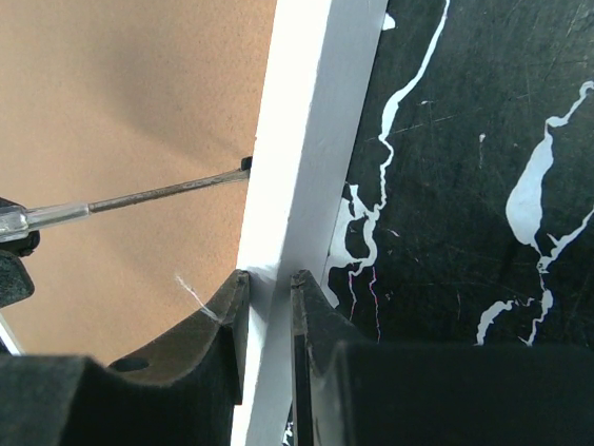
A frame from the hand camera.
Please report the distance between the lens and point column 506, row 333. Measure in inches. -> 4.8
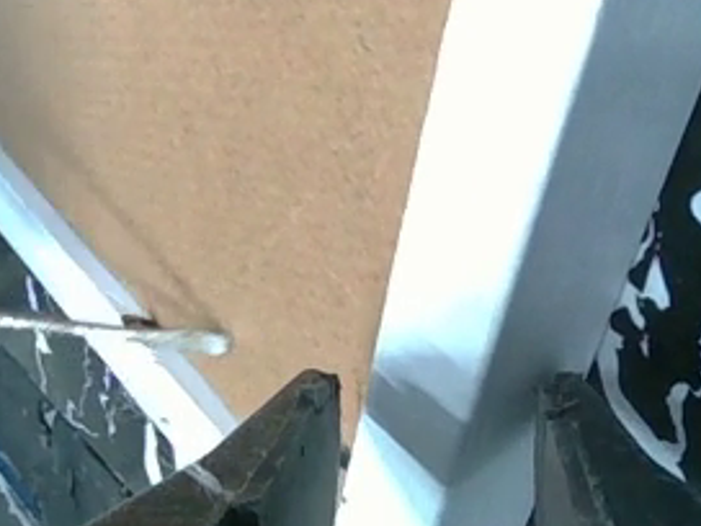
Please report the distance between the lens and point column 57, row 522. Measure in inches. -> 15.9
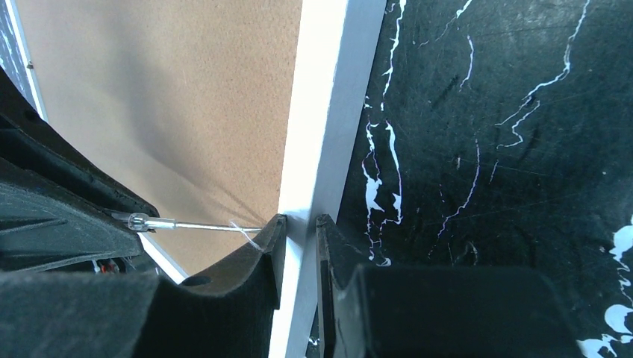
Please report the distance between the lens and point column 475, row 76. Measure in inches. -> 4.1
